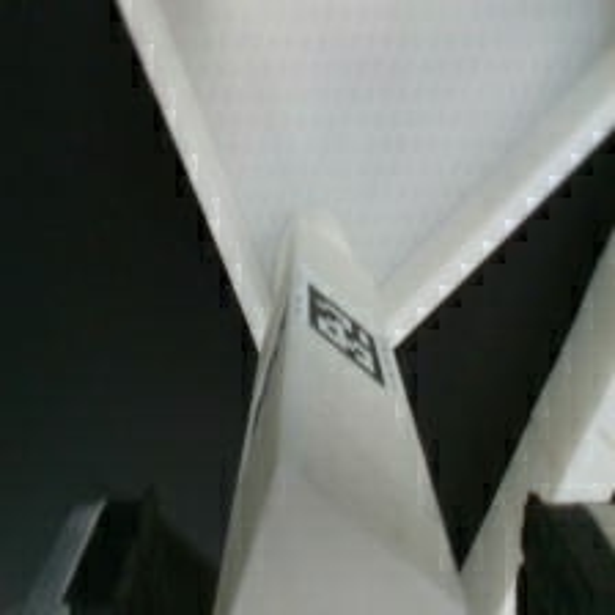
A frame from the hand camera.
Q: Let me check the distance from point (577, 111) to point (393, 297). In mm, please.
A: Roughly 86 millimetres
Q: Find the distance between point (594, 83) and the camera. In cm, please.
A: Roughly 18.0 centimetres
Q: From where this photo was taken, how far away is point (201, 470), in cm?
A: Roughly 20.9 centimetres
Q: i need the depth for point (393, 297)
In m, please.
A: Roughly 0.180 metres
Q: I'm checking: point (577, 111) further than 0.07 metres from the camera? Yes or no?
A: Yes
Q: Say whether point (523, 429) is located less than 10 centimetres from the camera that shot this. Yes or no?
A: No
